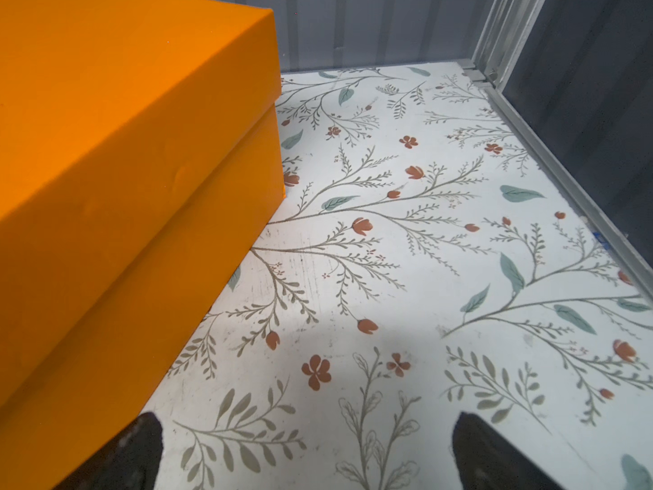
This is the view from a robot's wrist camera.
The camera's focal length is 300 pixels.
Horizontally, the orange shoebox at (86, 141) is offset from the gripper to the left.
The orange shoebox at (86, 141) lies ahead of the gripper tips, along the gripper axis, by 3.7 centimetres.
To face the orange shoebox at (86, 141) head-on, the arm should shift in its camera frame up.
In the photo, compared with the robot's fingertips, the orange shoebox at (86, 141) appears higher.
